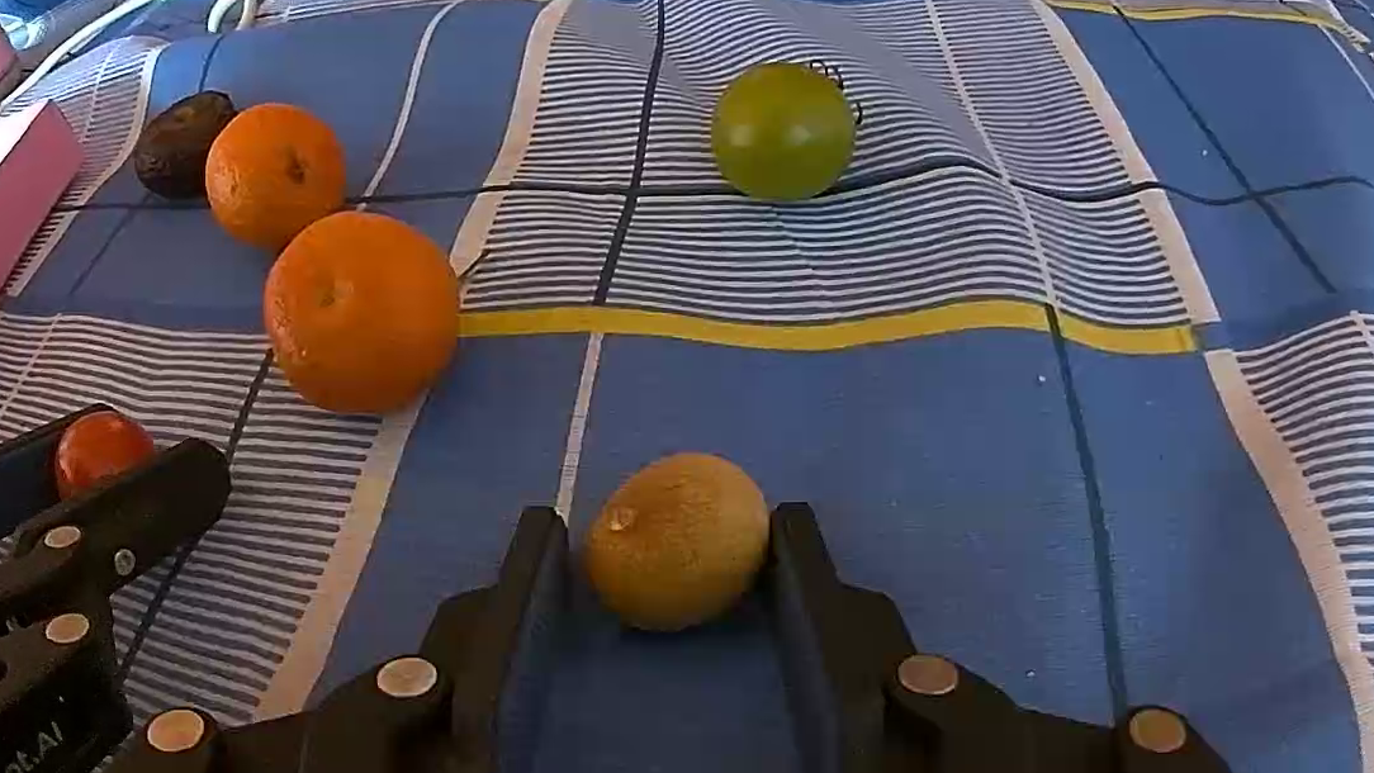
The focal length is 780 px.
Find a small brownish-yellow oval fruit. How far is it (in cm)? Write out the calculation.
Pixel: (678, 540)
Endpoints: (610, 612), (748, 475)
Apparent size = √((748 − 610)² + (612 − 475)²) = 194 px
Actual size ≈ 2.9 cm
Depth = focal length × actual size / apparent size = 780 × 2.9 / 194 = 11.7 cm
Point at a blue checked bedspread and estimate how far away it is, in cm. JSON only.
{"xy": [1126, 451], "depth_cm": 12.2}
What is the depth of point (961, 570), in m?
0.11
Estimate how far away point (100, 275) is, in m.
0.20
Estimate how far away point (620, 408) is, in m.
0.14
